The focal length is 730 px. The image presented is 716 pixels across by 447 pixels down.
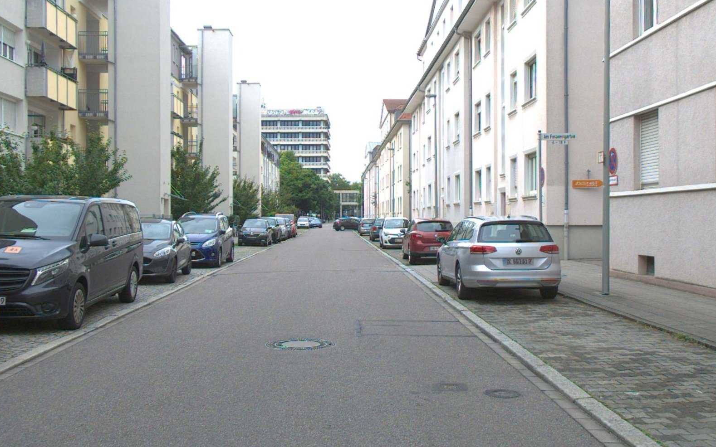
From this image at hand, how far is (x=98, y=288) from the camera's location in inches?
452

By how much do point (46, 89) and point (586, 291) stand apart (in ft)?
81.0

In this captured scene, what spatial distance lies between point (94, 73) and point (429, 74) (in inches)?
798

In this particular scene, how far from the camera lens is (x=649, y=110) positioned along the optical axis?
15.1 meters

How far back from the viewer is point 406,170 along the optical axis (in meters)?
70.6

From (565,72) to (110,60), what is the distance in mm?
23213

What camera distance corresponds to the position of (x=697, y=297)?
12101 mm

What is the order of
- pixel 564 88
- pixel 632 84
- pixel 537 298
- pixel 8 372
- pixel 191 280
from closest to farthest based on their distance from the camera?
1. pixel 8 372
2. pixel 537 298
3. pixel 632 84
4. pixel 191 280
5. pixel 564 88

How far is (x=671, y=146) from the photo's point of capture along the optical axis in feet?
45.3

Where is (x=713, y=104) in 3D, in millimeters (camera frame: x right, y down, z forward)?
(5938, -1906, 12277)

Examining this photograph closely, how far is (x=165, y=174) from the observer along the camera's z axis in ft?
123

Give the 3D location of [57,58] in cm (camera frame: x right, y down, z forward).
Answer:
(-1392, -728, 3371)

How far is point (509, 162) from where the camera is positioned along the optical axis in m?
28.0

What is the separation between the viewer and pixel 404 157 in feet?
231

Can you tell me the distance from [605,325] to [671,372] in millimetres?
3072

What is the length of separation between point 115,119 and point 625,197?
27.3 meters

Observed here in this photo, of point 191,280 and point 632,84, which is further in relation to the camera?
point 191,280

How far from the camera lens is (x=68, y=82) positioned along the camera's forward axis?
107 feet

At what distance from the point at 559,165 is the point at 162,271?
1272 centimetres

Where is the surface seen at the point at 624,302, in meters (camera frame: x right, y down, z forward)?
(4.33, 1.22, 11.94)

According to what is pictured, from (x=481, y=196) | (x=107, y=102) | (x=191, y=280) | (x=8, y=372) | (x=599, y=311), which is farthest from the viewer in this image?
(x=107, y=102)

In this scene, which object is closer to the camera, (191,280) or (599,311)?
(599,311)
